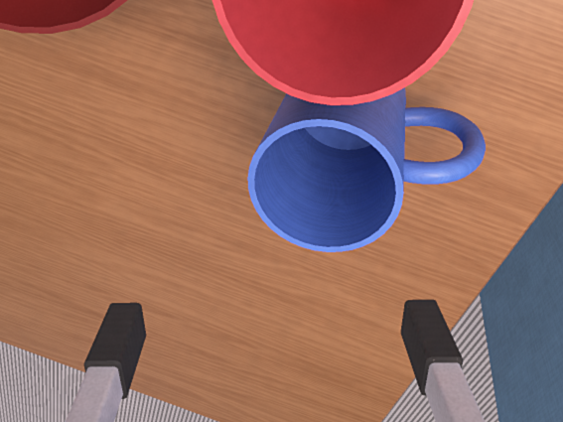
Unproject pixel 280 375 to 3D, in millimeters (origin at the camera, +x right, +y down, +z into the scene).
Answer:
(-1, 150, 463)

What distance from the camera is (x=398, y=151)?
0.708 ft

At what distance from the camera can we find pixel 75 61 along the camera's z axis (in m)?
0.323

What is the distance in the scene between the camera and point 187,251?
0.399m

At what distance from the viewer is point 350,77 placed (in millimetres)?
199

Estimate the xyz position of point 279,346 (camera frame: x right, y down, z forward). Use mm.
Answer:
(-2, 117, 440)

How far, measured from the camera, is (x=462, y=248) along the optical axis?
0.343m

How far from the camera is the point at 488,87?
11.00 inches

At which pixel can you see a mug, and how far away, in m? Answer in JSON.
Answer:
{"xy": [345, 171], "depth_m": 0.293}

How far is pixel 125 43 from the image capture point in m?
0.309

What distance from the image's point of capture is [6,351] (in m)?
1.814
